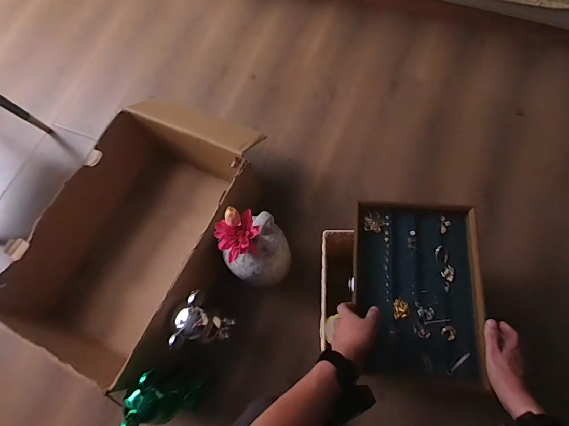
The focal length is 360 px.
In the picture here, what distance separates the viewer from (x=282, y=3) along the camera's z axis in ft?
4.618

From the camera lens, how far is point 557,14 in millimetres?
1116

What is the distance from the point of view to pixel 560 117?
123.0cm

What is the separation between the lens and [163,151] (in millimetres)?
1081

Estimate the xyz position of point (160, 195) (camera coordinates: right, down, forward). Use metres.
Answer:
(-0.378, -0.053, 1.110)

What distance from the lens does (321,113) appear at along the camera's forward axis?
4.096 feet

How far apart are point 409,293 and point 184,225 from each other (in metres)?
0.692

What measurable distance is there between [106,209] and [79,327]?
0.326 metres

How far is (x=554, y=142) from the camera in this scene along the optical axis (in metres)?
1.273

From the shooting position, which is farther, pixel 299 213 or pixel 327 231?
pixel 299 213

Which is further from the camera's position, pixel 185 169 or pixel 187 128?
pixel 185 169

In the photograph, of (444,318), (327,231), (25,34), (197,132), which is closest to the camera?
(444,318)

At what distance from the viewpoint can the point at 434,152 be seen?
1.069 m

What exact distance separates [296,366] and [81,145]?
42.98 inches

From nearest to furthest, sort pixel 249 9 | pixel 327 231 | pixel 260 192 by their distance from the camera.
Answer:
pixel 327 231
pixel 260 192
pixel 249 9

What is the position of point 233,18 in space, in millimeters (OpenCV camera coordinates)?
(-197, -763, 1414)

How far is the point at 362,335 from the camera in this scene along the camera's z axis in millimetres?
551

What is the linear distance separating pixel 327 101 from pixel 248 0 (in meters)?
0.583

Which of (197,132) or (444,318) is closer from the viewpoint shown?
(444,318)

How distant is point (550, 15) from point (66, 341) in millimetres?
1720

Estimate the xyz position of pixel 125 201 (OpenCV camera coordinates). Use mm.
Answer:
(-461, -34, 1064)

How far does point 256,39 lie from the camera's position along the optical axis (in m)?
1.369

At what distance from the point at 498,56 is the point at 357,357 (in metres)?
1.215
